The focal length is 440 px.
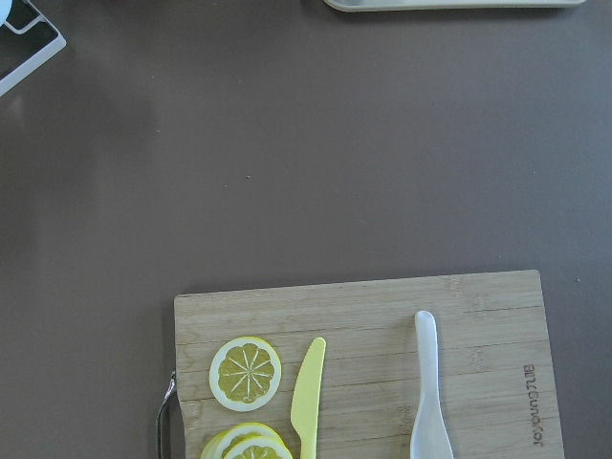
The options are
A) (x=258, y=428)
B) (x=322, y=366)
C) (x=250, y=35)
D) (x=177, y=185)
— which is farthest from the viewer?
(x=250, y=35)

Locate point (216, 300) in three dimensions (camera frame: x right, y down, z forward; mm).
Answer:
(-75, 58, 371)

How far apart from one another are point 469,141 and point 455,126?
2.0 centimetres

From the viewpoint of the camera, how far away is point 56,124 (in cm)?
39.3

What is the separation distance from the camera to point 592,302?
429mm

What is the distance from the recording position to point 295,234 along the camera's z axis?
1.326ft

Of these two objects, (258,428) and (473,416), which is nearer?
(258,428)

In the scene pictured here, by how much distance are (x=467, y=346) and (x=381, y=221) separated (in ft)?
0.44

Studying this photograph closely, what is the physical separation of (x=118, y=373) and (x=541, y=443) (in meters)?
0.37

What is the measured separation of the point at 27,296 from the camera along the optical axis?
367mm

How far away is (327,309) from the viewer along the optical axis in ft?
1.25

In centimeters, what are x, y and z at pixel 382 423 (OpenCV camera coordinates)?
(6.4, 16.1, 37.1)

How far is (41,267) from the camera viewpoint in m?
0.37

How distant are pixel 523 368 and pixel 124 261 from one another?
362 millimetres

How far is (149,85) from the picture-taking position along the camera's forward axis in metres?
0.41

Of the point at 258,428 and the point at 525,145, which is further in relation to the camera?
the point at 525,145

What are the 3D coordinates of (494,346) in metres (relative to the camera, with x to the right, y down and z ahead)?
(0.167, 0.102, 0.393)

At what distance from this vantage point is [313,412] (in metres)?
0.36

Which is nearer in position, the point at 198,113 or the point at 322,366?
the point at 322,366

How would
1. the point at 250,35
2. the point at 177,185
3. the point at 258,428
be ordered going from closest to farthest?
the point at 258,428, the point at 177,185, the point at 250,35

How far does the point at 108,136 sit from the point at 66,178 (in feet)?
0.17

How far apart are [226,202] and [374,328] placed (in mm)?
172

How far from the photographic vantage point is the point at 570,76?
466 millimetres
